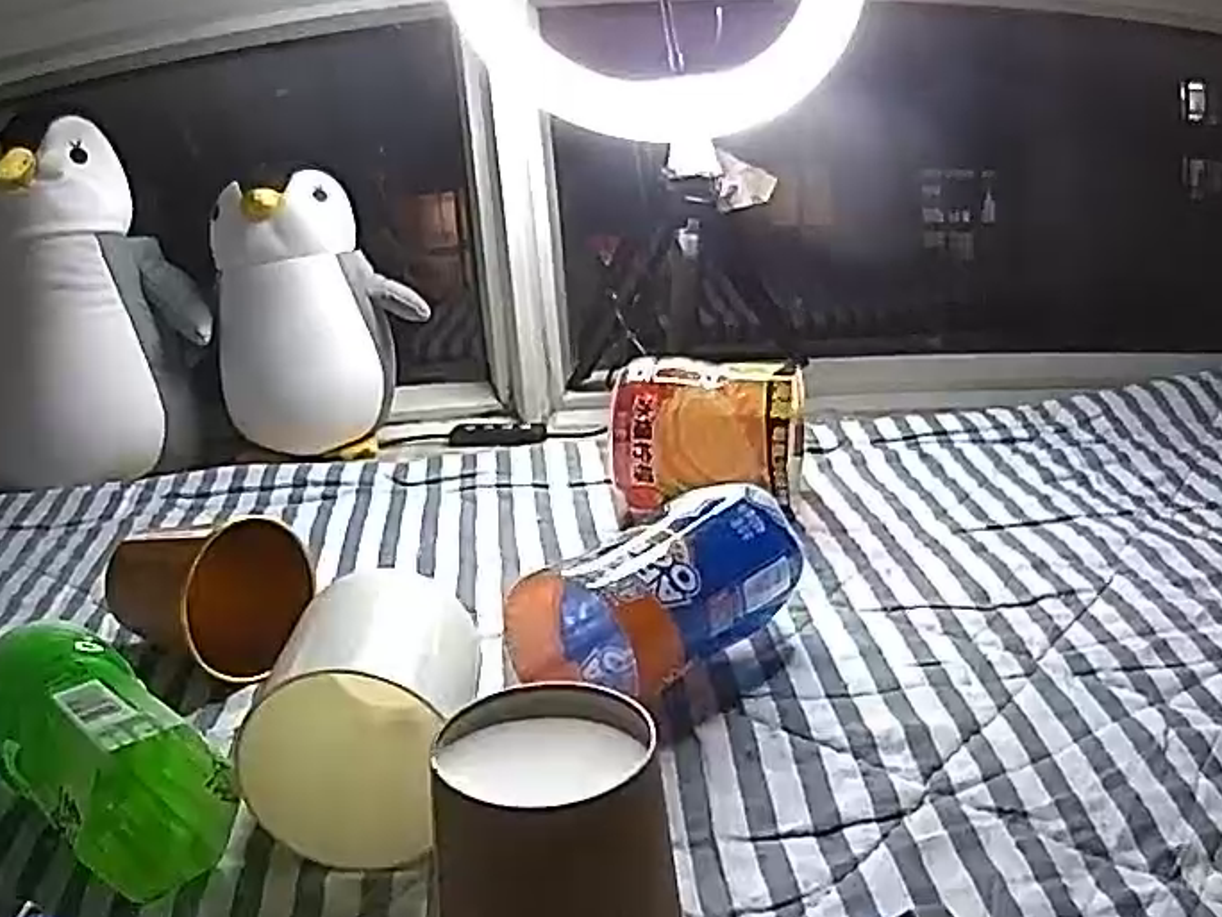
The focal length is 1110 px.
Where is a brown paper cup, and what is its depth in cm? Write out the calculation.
Location: (561, 887)
Edges: (435, 887), (678, 881)
Apparent size = √((678 − 435)² + (887 − 881)²) = 243 px
Real size ≈ 5.9 cm
Distance = focal length × real size ÷ apparent size = 1110 × 5.9 ÷ 243 = 27.0 cm
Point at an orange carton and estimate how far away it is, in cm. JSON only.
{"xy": [708, 428], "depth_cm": 56.1}
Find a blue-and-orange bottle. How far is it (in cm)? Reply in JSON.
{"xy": [658, 596], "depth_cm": 40.6}
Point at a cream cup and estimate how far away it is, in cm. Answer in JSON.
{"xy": [361, 739], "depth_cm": 34.1}
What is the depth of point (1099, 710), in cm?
38.2
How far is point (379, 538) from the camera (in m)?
0.622
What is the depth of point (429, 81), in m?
0.773
